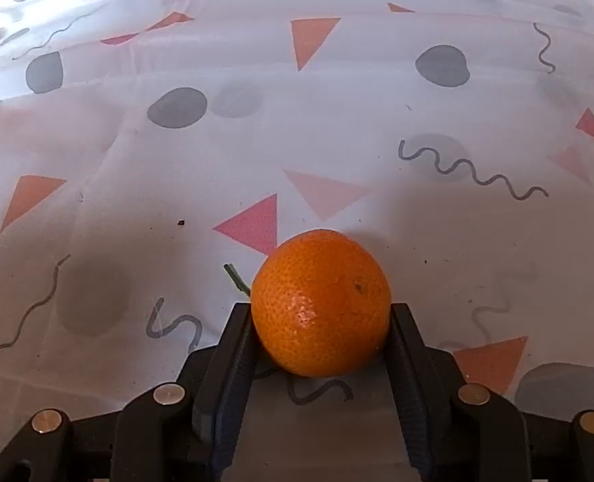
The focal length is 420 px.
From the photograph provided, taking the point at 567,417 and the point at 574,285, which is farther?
the point at 574,285

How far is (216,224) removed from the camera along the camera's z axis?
148mm

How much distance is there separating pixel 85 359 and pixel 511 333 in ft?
0.438

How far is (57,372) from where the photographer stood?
0.113 metres

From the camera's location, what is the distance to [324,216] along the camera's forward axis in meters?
0.148

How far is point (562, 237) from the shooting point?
136 mm

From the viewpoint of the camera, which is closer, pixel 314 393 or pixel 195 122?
pixel 314 393

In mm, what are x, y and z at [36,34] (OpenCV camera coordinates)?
(-216, -162, 260)

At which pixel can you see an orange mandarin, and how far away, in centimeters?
[324,302], 10.0 centimeters

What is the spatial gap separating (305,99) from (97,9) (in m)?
0.211

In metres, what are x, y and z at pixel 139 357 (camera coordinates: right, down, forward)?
(-0.048, 0.036, 0.118)

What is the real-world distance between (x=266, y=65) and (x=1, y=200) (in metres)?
0.148

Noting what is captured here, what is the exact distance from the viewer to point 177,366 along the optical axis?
11.6 cm

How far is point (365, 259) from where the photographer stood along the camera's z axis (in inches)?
4.30

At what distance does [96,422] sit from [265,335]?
0.159ft

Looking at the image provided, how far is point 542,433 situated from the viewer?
69mm

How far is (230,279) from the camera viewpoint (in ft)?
0.441

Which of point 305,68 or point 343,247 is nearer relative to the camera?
point 343,247
